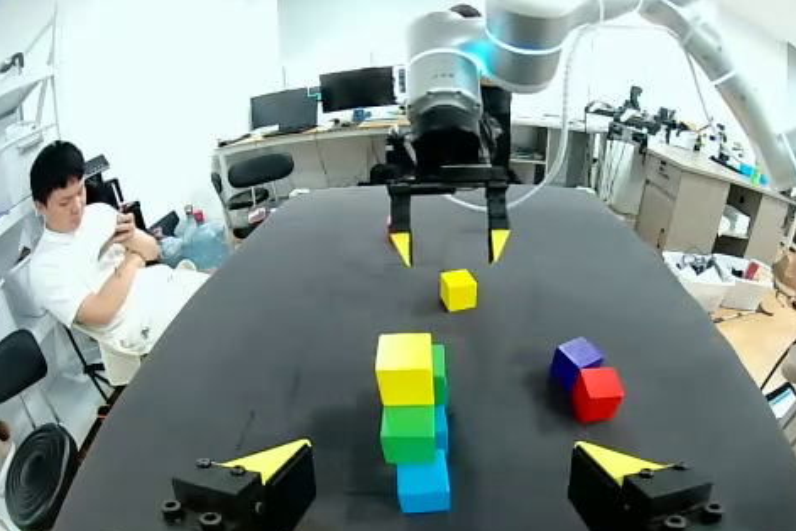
To make the blue cube @ (421, 482)'s bounding box enclose the red cube @ (599, 389) as well, do you extend it on the left or right side?
Right

If the green cube @ (408, 432) and the purple cube @ (577, 355) swapped places, would the green cube @ (408, 432) look bigger to the camera afterward?
No

If the gripper drifted off the green cube @ (408, 432) and ended up over the purple cube @ (577, 355), which way did it drift, right or left?
Right

Turning the photo upside down by flipping it top to bottom, on which side would the purple cube @ (577, 355) appear, left or right?
Right

Moving from the red cube @ (599, 389) to the yellow cube @ (403, 355), does the horizontal pixel coordinate increase?
No

